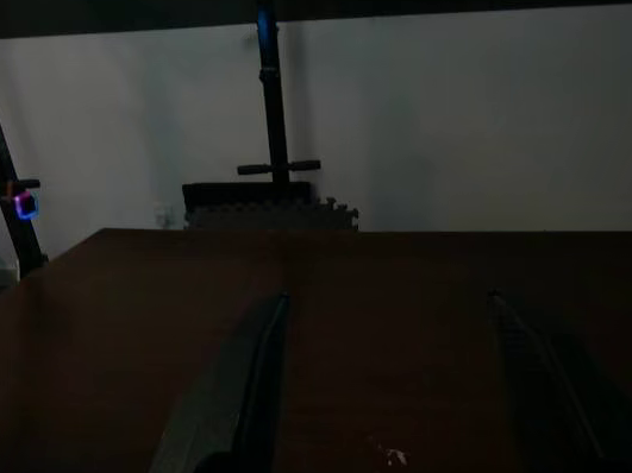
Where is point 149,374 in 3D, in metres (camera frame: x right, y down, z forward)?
(-0.125, 0.105, 0.369)

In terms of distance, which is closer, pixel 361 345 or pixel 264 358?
pixel 264 358

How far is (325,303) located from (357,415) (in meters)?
0.15

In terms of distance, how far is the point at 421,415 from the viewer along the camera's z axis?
0.31 m

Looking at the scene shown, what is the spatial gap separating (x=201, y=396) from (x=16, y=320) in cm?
46.8

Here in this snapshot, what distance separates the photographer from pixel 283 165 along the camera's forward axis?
1.33m

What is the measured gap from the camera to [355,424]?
0.30m

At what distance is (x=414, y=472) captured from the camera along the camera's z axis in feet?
0.87

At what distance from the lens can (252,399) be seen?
0.249 feet

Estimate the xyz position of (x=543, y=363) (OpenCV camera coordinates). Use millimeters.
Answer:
(39, 22, 81)

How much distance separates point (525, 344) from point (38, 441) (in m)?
0.33

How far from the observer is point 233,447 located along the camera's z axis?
0.07 meters

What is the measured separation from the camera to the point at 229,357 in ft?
0.28

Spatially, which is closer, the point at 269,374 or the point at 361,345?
the point at 269,374

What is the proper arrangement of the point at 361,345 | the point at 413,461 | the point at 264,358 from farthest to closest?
the point at 361,345, the point at 413,461, the point at 264,358

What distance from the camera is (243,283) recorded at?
0.51 m

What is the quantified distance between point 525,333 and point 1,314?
52.0 centimetres

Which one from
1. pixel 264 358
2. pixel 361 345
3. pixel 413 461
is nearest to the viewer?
pixel 264 358

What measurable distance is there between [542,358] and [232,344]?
2.15 inches

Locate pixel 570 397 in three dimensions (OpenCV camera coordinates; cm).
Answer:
(4.0, 2.5, 7.3)

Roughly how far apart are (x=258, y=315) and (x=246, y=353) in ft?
0.04

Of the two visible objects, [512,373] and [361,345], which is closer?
[512,373]

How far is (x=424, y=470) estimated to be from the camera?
0.871 feet
